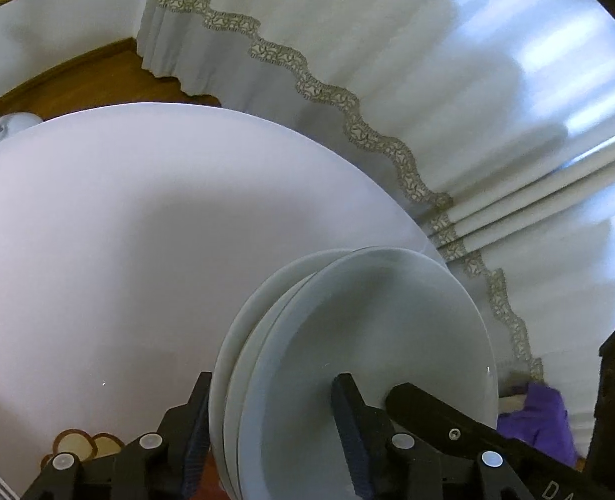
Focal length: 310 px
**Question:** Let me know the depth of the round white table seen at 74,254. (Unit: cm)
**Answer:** Its depth is about 15.9 cm.

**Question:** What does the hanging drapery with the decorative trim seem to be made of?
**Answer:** It seems to be made of a light, thin fabric.

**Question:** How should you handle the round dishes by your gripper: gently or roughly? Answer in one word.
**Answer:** Gently

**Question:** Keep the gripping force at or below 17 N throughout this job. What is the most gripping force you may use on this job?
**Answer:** 17 N

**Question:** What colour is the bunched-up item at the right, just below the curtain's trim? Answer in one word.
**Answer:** Purple

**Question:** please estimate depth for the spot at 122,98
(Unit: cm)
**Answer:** Around 107.2 cm.

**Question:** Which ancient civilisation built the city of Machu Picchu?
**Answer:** The Inca

